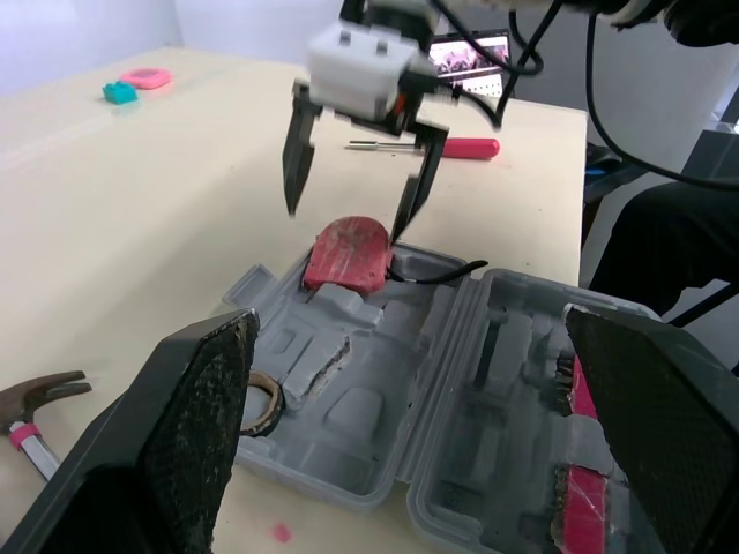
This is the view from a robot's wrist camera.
The reddish-pink tape measure @ column 345, row 251 appears at a camera distance of 33.2 cm.
Straight-line distance, the surface at column 275, row 434 to the reddish-pink tape measure @ column 345, row 251: 14.3 cm.
Between the surface at column 370, row 68 and the surface at column 278, row 327, the lens is nearest to the surface at column 370, row 68.
The range from the camera to the surface at column 513, row 525 is 20.2 cm.
